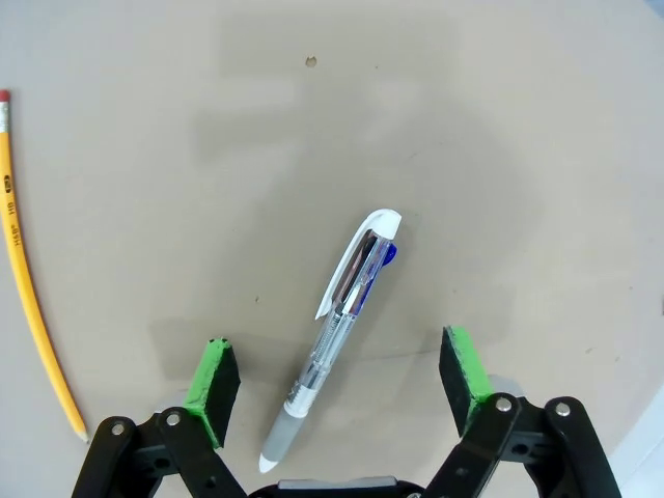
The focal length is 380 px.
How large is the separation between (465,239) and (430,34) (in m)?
0.075

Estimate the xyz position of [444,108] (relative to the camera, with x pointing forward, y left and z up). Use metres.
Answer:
(0.116, -0.038, 0.050)

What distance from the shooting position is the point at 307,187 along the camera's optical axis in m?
0.123

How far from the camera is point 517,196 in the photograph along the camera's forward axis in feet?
0.427

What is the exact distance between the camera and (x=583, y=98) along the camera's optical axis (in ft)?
0.382

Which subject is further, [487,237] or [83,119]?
[487,237]

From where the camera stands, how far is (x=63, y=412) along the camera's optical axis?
0.154 metres

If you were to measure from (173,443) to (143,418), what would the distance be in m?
0.098

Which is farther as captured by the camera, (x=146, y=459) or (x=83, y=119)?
(x=83, y=119)

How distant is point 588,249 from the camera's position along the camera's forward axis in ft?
0.468

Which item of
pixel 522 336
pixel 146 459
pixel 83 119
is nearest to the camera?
pixel 146 459

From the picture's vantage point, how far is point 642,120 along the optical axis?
0.121 m

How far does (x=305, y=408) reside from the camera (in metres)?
0.149

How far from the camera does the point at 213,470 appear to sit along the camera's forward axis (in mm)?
73

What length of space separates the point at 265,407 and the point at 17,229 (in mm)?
133

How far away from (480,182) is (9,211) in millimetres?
183

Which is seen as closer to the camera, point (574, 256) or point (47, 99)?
point (47, 99)

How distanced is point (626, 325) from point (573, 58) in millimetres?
148

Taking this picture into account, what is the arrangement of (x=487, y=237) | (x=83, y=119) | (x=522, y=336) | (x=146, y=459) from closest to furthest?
1. (x=146, y=459)
2. (x=83, y=119)
3. (x=487, y=237)
4. (x=522, y=336)

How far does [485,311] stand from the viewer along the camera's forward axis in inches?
5.85

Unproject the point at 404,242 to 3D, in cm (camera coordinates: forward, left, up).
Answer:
(13.3, -2.6, 0.5)

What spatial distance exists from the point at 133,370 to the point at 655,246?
26.6cm

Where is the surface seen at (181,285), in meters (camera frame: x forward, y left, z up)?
(0.132, 0.056, -0.011)
